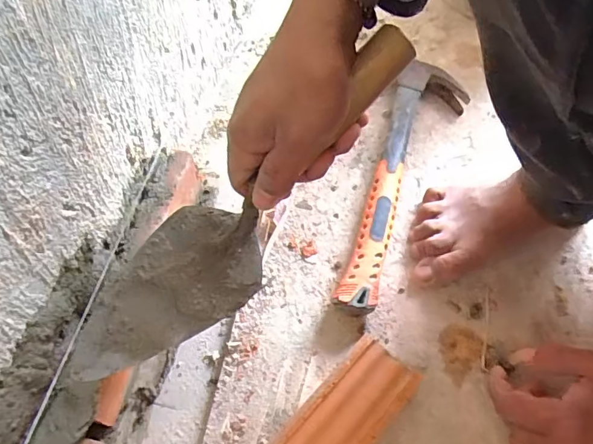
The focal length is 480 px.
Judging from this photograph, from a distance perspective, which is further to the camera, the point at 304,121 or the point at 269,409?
the point at 269,409

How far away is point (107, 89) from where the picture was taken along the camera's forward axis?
0.322 metres

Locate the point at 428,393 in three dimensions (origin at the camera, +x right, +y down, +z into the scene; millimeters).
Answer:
(112, 145, 405)

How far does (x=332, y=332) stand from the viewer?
42.4cm

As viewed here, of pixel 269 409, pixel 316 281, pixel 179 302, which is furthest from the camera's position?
pixel 316 281

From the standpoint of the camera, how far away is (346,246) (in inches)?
18.25

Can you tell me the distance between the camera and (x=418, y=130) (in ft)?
1.768

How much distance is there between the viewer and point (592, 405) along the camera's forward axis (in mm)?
334

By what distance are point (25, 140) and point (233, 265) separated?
6.26 inches

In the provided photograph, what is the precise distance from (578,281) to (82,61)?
458 mm

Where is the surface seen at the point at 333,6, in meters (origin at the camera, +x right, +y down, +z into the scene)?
(0.020, -0.119, 0.263)

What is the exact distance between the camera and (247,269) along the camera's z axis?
35.4 centimetres

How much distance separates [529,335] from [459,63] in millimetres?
338

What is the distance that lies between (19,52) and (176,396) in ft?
0.938

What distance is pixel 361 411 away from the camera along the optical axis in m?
0.375

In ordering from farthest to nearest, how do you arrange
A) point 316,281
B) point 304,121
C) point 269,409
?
point 316,281 > point 269,409 > point 304,121

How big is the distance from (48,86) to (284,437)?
288mm

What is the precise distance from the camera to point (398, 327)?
42.7 centimetres

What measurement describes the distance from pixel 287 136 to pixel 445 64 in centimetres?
39.9

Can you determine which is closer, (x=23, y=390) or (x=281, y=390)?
(x=23, y=390)

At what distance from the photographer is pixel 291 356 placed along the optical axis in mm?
411

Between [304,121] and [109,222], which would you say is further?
[109,222]

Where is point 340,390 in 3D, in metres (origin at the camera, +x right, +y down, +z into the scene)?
(0.035, 0.135, 0.381)
